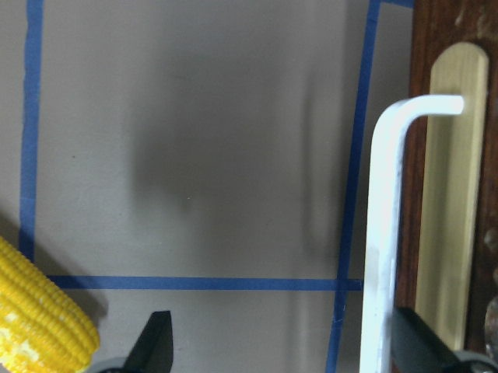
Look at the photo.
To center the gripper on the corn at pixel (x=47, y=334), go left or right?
left
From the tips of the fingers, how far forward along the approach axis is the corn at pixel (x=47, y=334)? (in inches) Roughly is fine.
2 in
